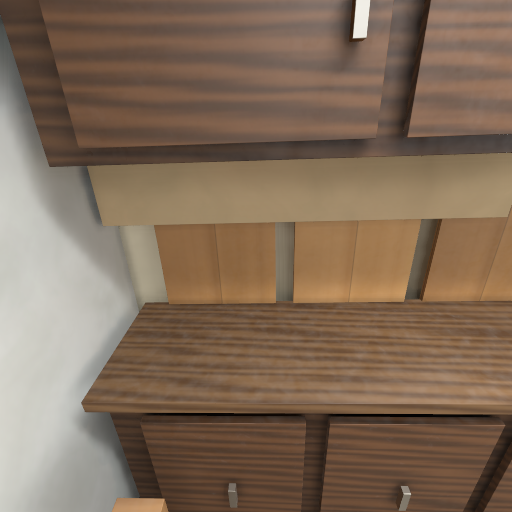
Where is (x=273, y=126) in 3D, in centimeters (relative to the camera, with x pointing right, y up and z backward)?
(4.3, 32.0, -73.3)

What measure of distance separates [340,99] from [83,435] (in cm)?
147.9

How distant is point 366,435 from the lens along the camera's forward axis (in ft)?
3.504

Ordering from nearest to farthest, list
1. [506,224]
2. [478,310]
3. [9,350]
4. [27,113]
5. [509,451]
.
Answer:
[9,350] < [27,113] < [509,451] < [506,224] < [478,310]

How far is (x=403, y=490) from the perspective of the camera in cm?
115.9

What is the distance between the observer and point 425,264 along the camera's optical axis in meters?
1.519

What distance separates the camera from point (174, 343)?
1260 mm

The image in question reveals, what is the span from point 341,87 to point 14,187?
952mm

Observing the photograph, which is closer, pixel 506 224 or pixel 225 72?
pixel 225 72

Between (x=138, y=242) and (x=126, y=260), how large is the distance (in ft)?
0.433

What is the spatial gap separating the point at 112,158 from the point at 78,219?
476 millimetres

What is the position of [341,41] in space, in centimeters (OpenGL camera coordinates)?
(18.9, 47.3, -65.5)

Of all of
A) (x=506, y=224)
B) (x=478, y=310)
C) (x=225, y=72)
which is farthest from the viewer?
(x=478, y=310)

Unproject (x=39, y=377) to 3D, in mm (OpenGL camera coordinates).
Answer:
(-701, -393, -961)

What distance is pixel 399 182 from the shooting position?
3.845 feet

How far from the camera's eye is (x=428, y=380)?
3.426ft

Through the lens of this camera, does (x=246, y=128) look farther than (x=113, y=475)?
No

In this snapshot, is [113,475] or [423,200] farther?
[113,475]

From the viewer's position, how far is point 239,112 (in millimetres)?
722

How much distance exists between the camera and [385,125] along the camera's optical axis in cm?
77.0

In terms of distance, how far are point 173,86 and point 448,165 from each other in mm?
1032

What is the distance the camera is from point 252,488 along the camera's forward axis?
123.4 cm

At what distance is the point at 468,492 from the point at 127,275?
5.896 feet
